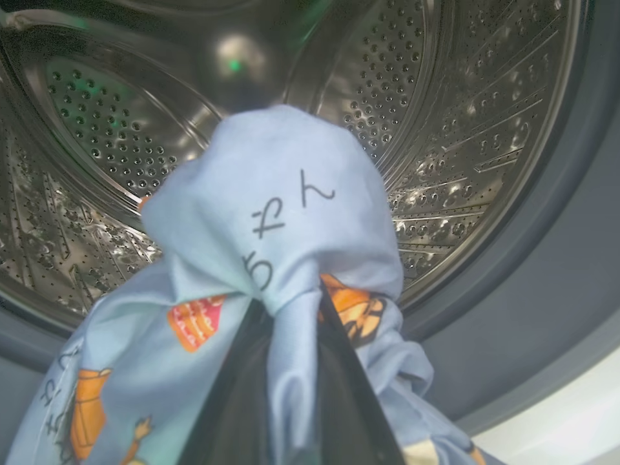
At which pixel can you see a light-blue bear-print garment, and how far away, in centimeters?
(274, 194), 8.7 centimeters

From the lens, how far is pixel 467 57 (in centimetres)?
36.6

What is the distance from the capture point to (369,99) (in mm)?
421

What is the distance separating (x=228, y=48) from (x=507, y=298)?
34.9 cm

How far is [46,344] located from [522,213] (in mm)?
270

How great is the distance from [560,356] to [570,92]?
0.402ft

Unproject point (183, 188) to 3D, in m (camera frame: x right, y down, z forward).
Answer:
(-0.036, -0.012, 0.089)

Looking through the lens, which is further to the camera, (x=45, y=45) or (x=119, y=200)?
(x=119, y=200)

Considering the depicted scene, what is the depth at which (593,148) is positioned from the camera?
0.142 meters

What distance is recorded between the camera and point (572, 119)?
0.500ft

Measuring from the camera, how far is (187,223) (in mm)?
90

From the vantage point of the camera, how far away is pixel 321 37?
0.361 meters

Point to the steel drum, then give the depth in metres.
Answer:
(100,128), 0.378 metres

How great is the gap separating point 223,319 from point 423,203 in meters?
0.362

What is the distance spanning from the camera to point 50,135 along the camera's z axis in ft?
1.179

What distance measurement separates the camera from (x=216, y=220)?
0.087 m

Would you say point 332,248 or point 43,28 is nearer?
point 332,248

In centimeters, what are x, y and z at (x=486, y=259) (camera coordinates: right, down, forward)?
(10.5, 1.6, 19.4)

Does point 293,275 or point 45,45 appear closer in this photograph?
point 293,275
